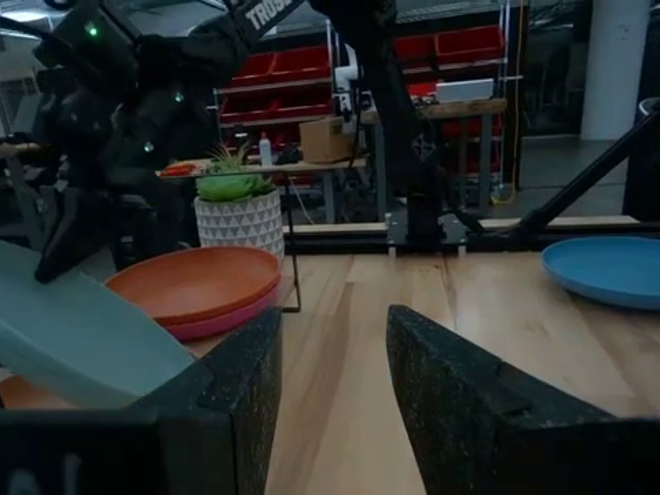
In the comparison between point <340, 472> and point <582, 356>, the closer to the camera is point <340, 472>.
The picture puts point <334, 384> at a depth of 41.7 centimetres.
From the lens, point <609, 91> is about 461.1 centimetres away.
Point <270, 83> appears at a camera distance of 347.0 centimetres.
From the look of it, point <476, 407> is 6.6 centimetres from the camera.
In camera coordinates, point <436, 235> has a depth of 73.1 centimetres.
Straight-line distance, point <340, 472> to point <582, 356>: 26.6 centimetres.
